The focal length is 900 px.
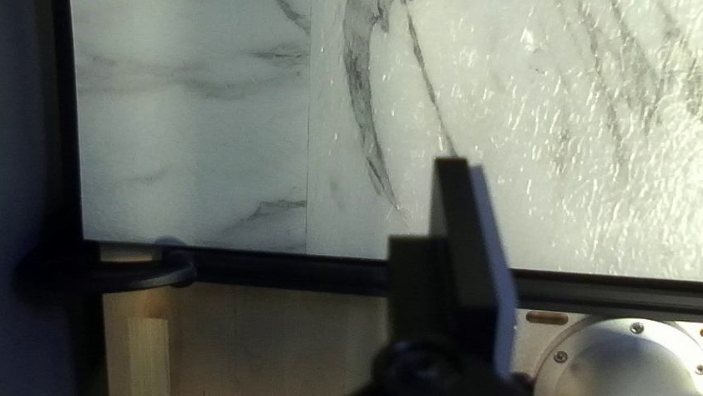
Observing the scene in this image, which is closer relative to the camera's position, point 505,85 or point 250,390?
point 505,85

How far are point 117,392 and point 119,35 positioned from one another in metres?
0.277

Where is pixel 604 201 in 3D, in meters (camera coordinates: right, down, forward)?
(0.167, 0.003, 0.595)

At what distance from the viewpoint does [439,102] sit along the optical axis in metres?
0.581

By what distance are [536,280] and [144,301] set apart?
0.281 meters

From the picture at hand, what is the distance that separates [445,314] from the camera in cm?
11.3

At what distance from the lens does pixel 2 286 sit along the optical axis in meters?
0.593

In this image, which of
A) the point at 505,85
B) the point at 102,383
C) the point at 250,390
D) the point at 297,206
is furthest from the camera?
the point at 102,383

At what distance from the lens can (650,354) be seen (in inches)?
22.60

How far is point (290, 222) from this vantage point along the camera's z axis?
2.033ft

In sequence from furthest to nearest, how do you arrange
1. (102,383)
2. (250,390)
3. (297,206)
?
(102,383), (250,390), (297,206)

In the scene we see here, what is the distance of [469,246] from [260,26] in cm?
47.6

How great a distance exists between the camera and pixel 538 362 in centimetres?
65.5

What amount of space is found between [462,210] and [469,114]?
0.465 metres

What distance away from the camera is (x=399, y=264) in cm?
12.8

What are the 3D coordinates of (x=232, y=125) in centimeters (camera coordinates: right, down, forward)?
(-7.9, -4.8, 59.9)

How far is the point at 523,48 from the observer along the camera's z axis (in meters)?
0.564

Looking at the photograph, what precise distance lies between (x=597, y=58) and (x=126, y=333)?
38.6 cm

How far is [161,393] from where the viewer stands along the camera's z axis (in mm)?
689

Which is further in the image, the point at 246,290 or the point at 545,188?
the point at 246,290

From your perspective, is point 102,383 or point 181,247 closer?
point 181,247

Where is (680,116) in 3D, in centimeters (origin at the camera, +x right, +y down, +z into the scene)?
(20.8, -5.2, 57.0)

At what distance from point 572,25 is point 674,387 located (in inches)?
9.17
